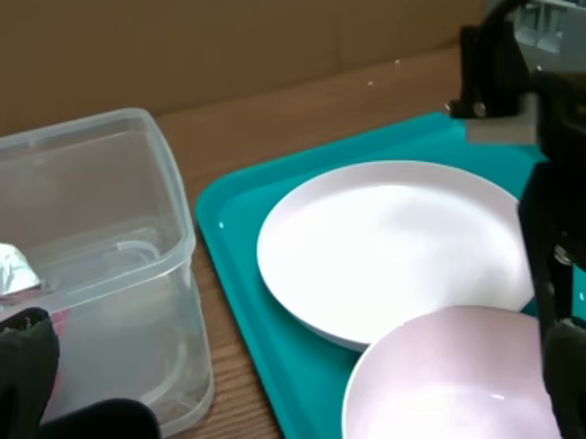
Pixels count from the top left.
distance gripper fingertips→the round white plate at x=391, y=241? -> Around 274 millimeters
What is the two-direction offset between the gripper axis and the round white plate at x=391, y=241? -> Right by 62 millimeters; down by 140 millimeters
